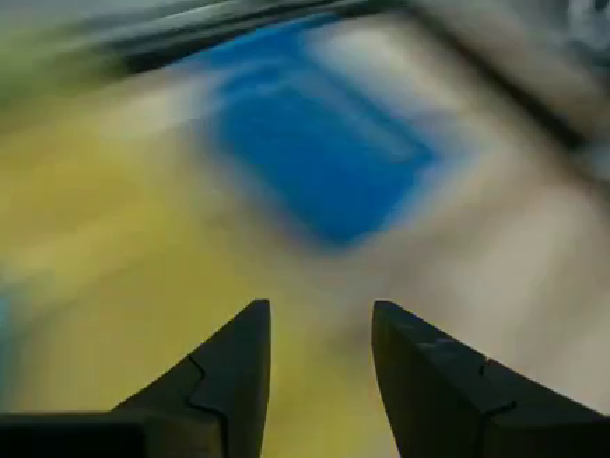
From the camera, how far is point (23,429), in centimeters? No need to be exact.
3
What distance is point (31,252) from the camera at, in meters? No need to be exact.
0.22
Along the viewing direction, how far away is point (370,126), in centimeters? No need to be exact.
34
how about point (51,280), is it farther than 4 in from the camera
Yes.
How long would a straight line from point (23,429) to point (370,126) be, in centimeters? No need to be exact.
33
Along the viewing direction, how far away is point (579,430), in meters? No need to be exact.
0.04
